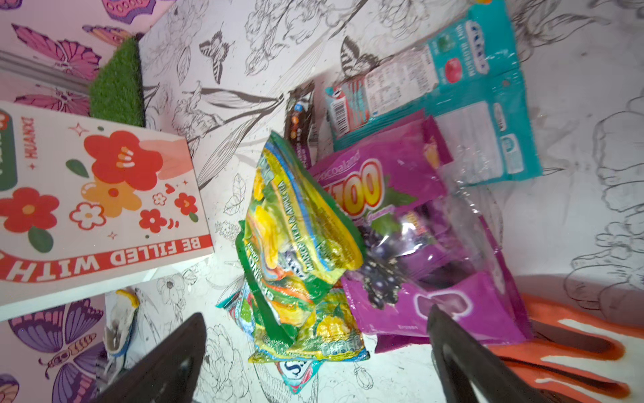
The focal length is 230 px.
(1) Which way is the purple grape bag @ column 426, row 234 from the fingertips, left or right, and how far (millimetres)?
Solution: Approximately 67 mm right.
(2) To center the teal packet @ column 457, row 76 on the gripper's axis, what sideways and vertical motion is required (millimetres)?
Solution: Move the gripper 110 mm right and 88 mm up.
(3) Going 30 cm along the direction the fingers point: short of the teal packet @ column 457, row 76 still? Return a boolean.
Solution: false
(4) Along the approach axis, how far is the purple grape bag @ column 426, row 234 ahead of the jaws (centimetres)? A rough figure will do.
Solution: About 5 cm, forward only.
